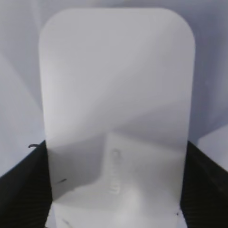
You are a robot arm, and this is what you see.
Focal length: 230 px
> What's the 3D distance the eraser at pixel (116, 95) to point (66, 39) in cm?
approx 2.8 centimetres
> How far back is point (202, 125) relative to point (65, 136), as seen by the camera in cm?
Approximately 3.9 centimetres.
> Looking at this photo, what's the depth of the eraser at pixel (116, 95) in cm?
Roughly 9.1 centimetres.
> Does point (67, 197) sit beyond the 20 centimetres mark from the camera?
no
> What depth would a depth sensor at the camera report for point (111, 20) in cm?
Estimated at 8.2 centimetres.
> If you measured straight from point (65, 136) to point (67, 197) with a ruler, what would you get in cm?
It comes to 3.1 centimetres.
> Does point (66, 39) sit beyond the 20 centimetres mark from the camera?
no
